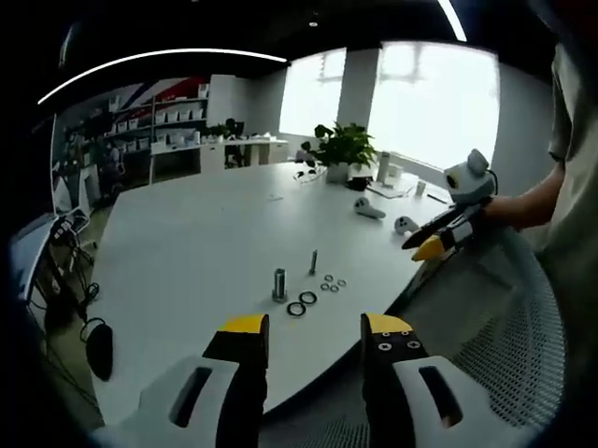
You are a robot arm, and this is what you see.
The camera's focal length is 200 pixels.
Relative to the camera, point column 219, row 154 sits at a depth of 278.4 centimetres.
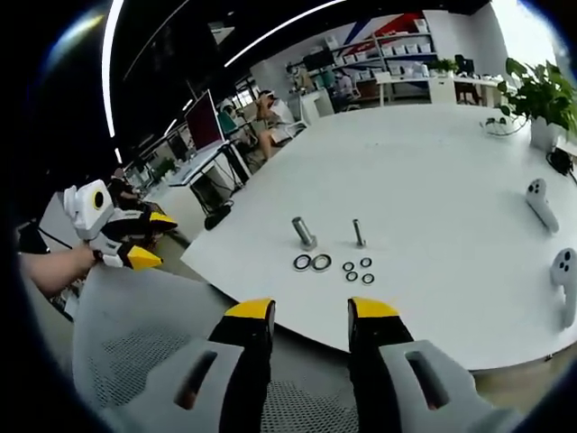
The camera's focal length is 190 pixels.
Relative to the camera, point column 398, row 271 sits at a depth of 25.4 centimetres.
